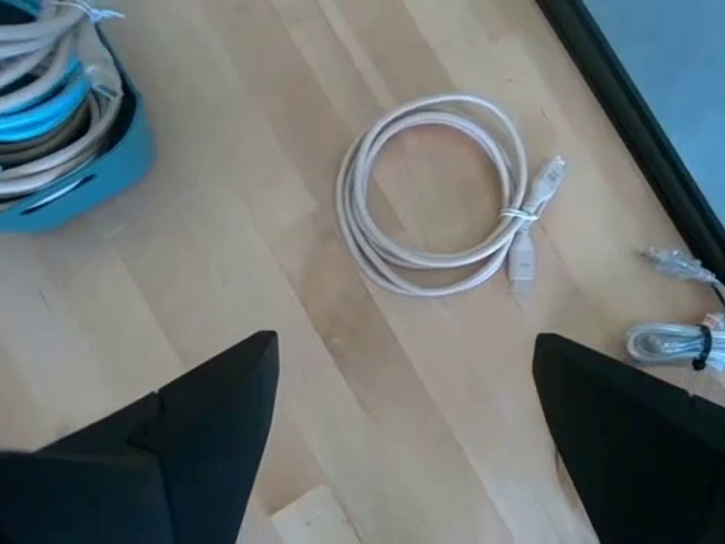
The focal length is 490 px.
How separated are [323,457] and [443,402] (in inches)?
3.72

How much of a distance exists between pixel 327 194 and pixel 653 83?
4.412 feet

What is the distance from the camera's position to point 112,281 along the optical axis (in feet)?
1.136

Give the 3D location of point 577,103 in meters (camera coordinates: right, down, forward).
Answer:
(0.175, -0.137, 0.394)

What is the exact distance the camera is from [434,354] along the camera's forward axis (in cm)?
36.4

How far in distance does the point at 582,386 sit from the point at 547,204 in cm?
32.3

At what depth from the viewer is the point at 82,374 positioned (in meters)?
0.338

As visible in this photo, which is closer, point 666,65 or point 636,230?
point 636,230

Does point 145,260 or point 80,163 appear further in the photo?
point 145,260

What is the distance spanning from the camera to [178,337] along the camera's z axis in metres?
0.347

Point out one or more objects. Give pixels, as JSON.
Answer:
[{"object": "silvery tied cable", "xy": [715, 345]}, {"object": "loose white cable coil", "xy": [437, 189]}]

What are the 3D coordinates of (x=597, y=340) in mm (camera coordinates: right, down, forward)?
(182, 53, 378)

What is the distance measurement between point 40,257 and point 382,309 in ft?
0.804

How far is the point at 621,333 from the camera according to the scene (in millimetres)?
380

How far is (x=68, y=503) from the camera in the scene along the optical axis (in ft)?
0.141

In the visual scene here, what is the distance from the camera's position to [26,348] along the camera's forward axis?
336 mm

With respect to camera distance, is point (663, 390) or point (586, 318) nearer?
point (663, 390)

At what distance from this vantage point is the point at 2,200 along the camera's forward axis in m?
0.275
